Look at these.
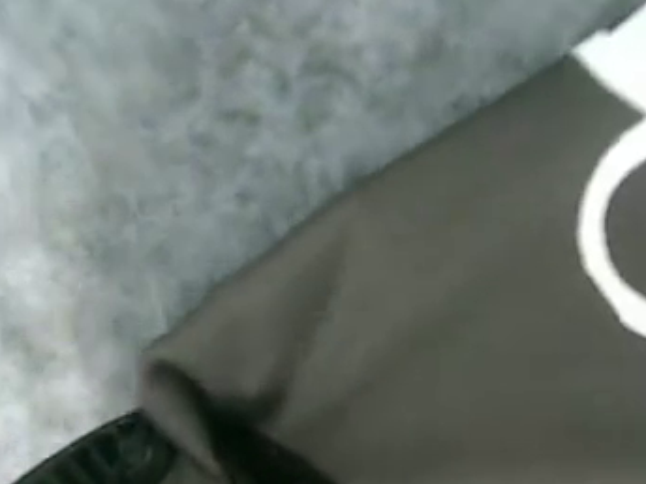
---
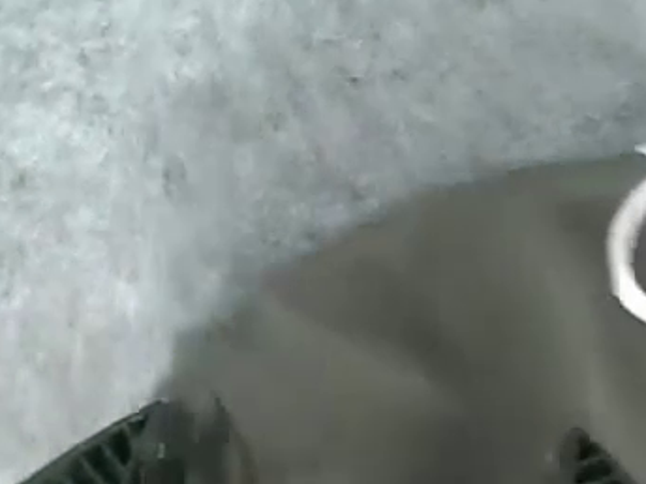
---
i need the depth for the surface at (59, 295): 15.2 centimetres, roughly.
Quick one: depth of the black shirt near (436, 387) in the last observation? That's 14.6 centimetres.
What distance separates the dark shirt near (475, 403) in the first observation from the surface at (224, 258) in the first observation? I get 3.7 centimetres.
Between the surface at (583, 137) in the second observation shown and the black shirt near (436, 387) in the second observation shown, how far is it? Roughly 5.3 centimetres.
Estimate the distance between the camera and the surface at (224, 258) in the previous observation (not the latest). Estimated at 10.5 centimetres.
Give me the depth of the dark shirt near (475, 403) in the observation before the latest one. 10.9 centimetres, roughly.
